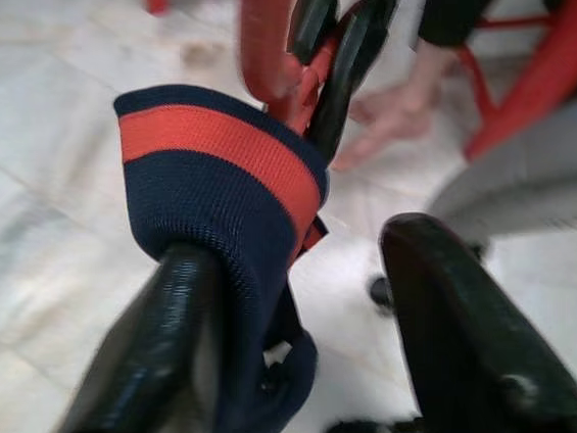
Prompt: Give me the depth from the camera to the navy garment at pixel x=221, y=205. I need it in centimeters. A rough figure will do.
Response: Estimated at 8 centimeters.

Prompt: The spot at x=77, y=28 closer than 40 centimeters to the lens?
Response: no

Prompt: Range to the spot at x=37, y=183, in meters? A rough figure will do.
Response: Looks like 0.92 meters.

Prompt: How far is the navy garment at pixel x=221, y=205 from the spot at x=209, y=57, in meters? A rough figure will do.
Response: About 1.06 meters apart.

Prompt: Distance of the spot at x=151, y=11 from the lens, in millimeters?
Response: It's about 1101 millimeters away.

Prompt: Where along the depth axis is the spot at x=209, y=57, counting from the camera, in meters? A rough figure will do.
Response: Approximately 1.05 meters.

